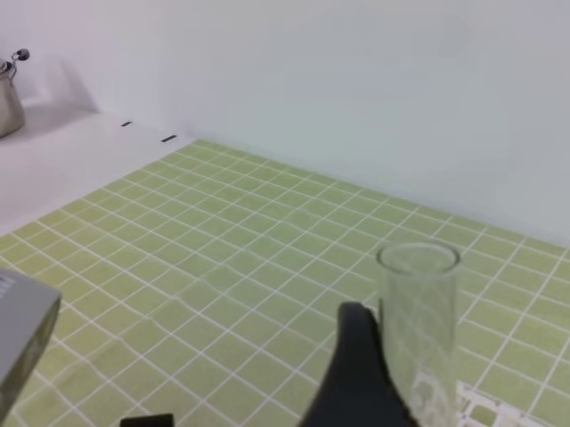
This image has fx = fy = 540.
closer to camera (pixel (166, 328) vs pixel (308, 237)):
pixel (166, 328)
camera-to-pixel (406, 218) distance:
73.0 cm
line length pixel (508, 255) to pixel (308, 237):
24.3 cm
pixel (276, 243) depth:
70.9 cm
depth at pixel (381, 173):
78.6 cm
